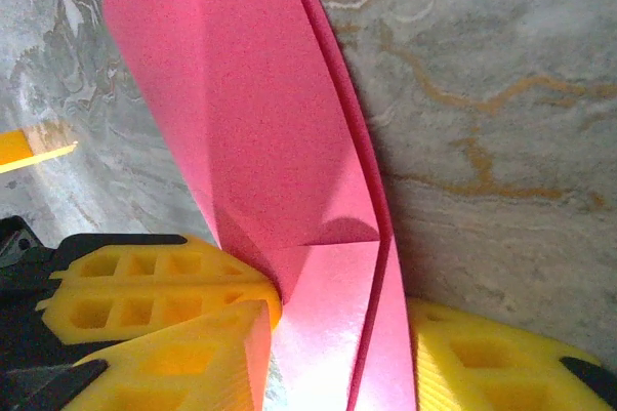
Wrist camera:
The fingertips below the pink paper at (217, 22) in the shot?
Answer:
Yes.
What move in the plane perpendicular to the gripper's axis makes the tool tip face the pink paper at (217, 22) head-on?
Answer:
For the TCP to aim directly at the pink paper at (217, 22), the required in-plane correction is 29 mm to the left and 62 mm up.
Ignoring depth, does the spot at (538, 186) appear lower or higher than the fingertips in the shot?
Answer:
In the shot, the spot at (538, 186) appears higher than the fingertips.
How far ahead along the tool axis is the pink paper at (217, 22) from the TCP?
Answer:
Counting only the direction the gripper points, the pink paper at (217, 22) is ahead of the jaw tips by 36 mm.
